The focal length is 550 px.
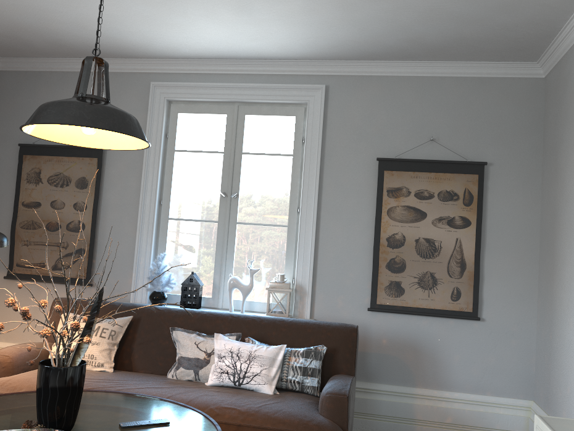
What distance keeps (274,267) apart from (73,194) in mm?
1770

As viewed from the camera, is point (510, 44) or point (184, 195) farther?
point (184, 195)

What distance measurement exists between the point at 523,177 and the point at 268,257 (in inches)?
77.7

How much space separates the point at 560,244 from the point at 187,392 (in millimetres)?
2423

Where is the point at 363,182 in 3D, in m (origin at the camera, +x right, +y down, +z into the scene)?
(0.58, -0.25, 4.12)

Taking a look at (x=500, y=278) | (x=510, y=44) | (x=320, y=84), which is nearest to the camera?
(x=510, y=44)

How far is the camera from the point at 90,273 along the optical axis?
4.43 metres

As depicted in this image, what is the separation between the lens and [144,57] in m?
4.41

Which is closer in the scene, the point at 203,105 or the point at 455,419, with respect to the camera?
the point at 455,419

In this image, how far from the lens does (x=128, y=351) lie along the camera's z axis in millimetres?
3660

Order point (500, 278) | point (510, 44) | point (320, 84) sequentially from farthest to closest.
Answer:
point (320, 84) > point (500, 278) > point (510, 44)

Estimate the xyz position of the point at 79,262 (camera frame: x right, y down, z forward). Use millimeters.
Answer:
(-1681, 377, 4451)

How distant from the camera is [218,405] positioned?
9.57ft

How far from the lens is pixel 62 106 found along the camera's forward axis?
2.05 meters

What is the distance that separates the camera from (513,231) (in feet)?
12.8

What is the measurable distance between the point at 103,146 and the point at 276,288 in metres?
1.88

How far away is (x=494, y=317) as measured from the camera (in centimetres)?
389

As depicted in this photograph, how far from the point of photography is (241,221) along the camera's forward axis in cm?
432

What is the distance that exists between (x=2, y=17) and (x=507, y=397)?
4.40m

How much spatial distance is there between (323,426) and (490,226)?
6.50ft

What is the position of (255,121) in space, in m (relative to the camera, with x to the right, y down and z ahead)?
(-0.25, -0.75, 4.36)

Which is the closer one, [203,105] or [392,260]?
[392,260]

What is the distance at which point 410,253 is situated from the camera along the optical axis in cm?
398
